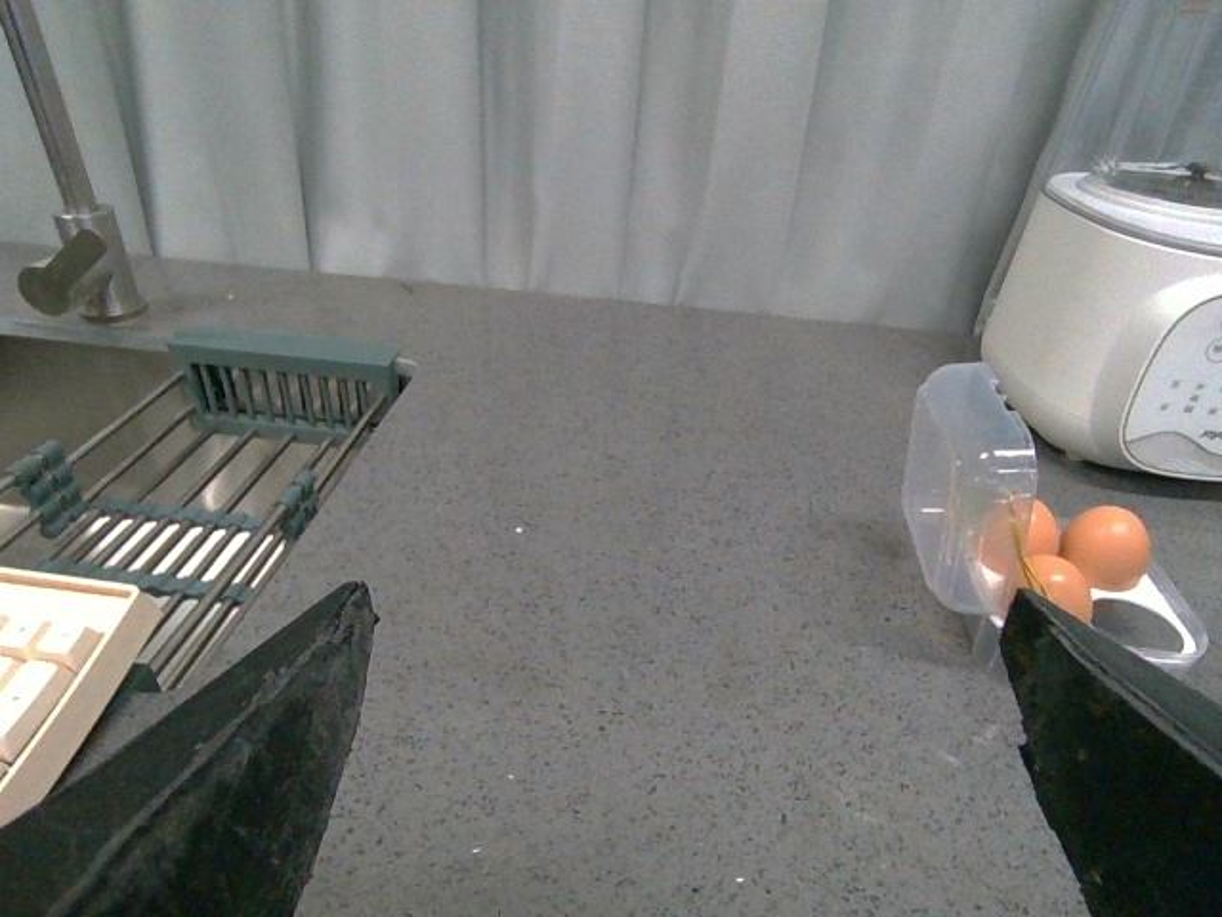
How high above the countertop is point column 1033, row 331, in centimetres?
Point column 1033, row 331 is 7.7 centimetres above the countertop.
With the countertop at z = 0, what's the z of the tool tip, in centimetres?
To bring its tips level with the countertop, the hand must descend 20.2 centimetres.
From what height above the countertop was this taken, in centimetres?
The camera is 27.5 centimetres above the countertop.
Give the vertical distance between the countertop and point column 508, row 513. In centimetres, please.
Point column 508, row 513 is 0.0 centimetres above the countertop.
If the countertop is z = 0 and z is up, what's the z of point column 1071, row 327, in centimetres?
Measured up from the countertop, point column 1071, row 327 is at 9.4 centimetres.
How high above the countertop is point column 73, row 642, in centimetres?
Relative to the countertop, the height of point column 73, row 642 is 3.2 centimetres.
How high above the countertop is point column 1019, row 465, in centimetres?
Relative to the countertop, the height of point column 1019, row 465 is 12.3 centimetres.
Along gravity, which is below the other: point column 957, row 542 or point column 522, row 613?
Of point column 957, row 542 and point column 522, row 613, point column 522, row 613 is lower.
